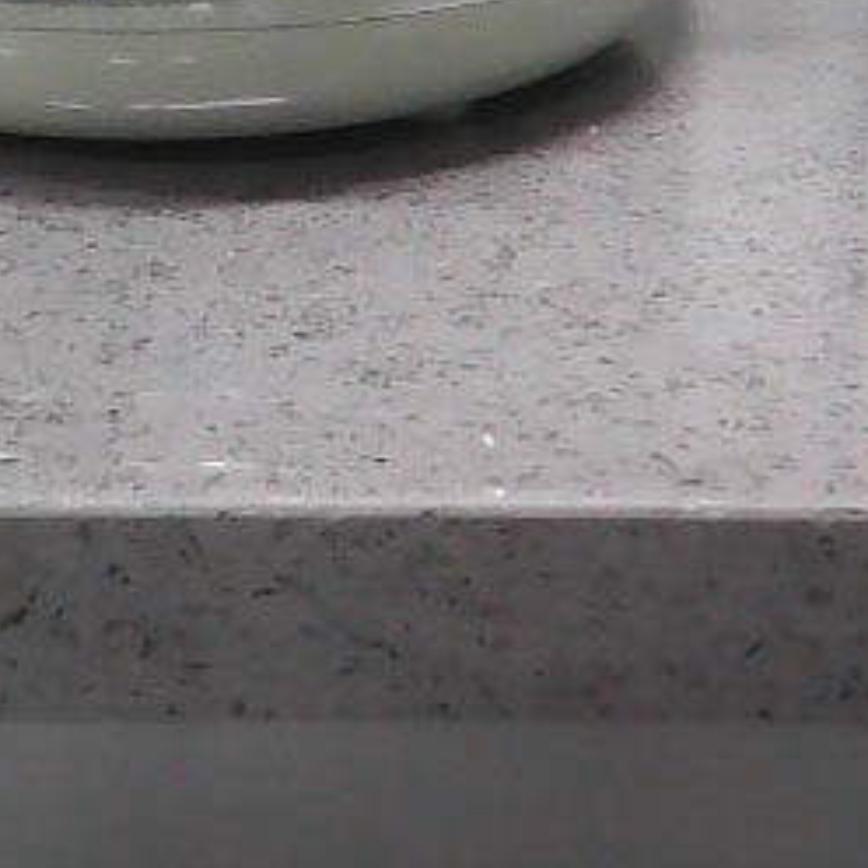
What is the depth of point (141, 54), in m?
0.331
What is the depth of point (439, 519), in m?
0.253
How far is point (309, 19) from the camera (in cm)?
33.5
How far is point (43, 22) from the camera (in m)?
0.330
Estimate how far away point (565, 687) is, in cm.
26.3
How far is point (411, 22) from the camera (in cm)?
34.4
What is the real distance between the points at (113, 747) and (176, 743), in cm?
1.1
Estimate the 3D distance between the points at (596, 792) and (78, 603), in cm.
9.6
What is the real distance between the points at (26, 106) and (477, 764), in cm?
15.5
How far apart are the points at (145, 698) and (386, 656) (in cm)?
3.8
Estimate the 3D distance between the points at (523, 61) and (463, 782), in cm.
15.1
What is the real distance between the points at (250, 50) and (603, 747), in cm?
14.6
